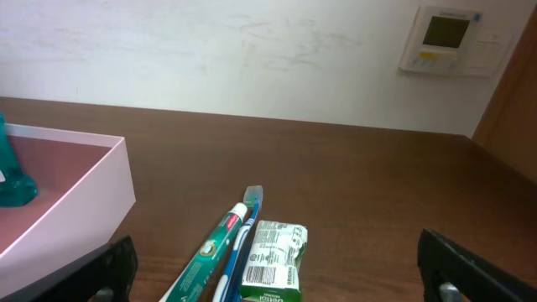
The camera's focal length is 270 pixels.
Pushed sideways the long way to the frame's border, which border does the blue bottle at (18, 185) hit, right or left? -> right
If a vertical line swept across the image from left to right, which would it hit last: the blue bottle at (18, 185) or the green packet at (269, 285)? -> the green packet
